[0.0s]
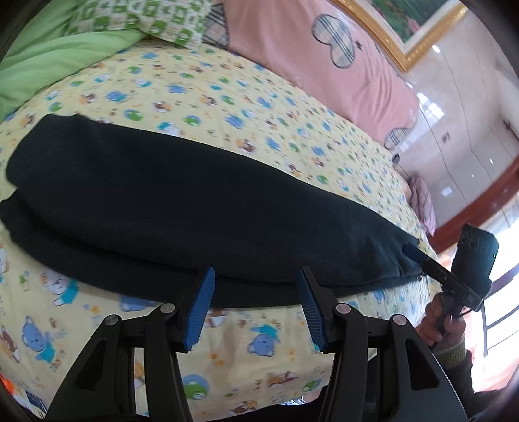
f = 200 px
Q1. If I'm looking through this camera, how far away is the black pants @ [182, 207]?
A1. 16.4 cm

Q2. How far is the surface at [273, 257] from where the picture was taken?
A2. 19.0 cm

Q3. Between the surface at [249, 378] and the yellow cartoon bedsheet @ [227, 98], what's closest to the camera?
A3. the surface at [249, 378]

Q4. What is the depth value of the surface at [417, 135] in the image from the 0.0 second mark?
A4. 97.7 cm

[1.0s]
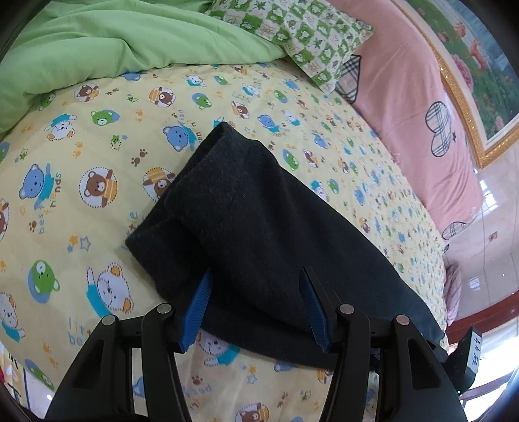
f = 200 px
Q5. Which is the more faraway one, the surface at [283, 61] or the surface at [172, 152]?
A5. the surface at [283, 61]

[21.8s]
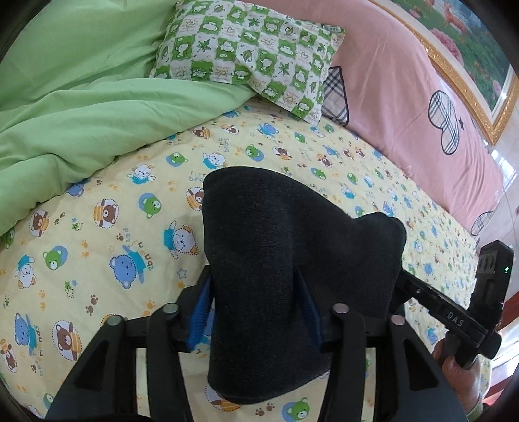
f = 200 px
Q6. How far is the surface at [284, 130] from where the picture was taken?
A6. 35.0 cm

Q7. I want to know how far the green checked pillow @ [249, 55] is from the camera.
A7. 25.9 cm

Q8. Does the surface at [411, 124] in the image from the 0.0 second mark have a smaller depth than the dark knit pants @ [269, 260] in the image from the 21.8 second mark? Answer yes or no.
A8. no

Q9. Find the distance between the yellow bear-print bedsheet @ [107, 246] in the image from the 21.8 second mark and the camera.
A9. 14.4 cm

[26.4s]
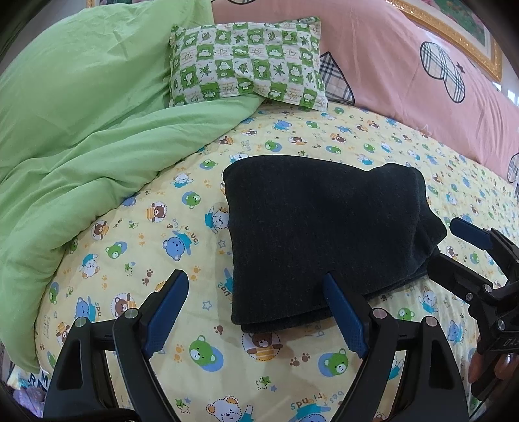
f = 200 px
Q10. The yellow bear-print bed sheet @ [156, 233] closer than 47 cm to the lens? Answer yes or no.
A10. yes

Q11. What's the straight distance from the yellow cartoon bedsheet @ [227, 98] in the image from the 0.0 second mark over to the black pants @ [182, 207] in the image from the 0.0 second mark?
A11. 28.9 cm

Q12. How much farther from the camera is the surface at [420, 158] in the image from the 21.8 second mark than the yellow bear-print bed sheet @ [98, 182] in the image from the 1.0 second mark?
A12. 30.1 cm

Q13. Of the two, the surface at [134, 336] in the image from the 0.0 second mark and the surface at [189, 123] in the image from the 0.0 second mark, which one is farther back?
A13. the surface at [189, 123] in the image from the 0.0 second mark

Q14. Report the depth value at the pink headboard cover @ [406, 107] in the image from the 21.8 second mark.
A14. 34.5 cm

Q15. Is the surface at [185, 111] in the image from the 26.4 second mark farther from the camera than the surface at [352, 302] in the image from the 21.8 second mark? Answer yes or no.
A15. yes

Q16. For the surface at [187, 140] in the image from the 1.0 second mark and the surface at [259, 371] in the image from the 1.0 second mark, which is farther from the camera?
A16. the surface at [187, 140] in the image from the 1.0 second mark

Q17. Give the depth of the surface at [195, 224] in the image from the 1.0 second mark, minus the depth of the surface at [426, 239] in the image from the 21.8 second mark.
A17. -23.3 cm

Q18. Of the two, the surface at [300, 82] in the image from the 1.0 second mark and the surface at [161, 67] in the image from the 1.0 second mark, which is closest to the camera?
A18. the surface at [161, 67] in the image from the 1.0 second mark

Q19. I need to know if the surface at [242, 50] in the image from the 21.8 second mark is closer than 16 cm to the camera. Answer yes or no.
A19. no

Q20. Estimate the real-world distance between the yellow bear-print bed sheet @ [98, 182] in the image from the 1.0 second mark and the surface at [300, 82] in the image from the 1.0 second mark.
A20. 45.0 cm

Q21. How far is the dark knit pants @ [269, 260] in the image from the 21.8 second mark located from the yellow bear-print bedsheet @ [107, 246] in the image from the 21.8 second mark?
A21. 14.6 cm

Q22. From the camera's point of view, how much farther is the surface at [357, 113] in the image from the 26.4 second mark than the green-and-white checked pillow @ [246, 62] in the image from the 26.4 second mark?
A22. 9.1 cm

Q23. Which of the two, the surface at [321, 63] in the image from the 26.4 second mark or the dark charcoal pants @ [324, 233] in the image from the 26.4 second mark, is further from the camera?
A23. the surface at [321, 63] in the image from the 26.4 second mark

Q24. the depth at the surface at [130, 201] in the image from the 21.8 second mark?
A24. 17.8 cm

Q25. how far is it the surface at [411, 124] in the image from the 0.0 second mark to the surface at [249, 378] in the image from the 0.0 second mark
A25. 117.2 cm

